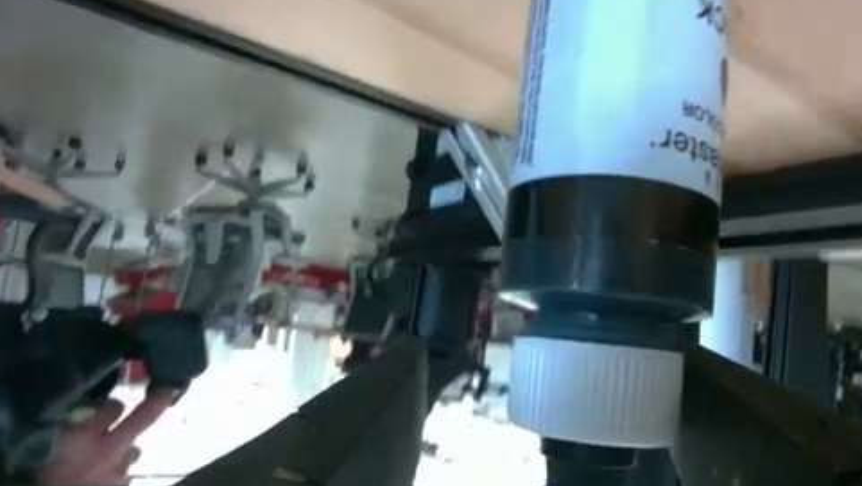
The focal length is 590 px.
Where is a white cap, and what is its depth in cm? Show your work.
Position in the image: (595, 393)
Endpoints: (589, 443), (600, 345)
Size in the image = sqrt((600 - 589)^2 + (443 - 345)^2) = 99 px
Real size: about 1.4 cm
Depth = focal length * real size / size in the image = 590 * 1.4 / 99 = 8.3 cm
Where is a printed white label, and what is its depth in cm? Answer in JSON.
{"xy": [628, 45], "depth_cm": 8.7}
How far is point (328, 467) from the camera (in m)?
0.06
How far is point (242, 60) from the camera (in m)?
0.18
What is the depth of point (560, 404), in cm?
8.4
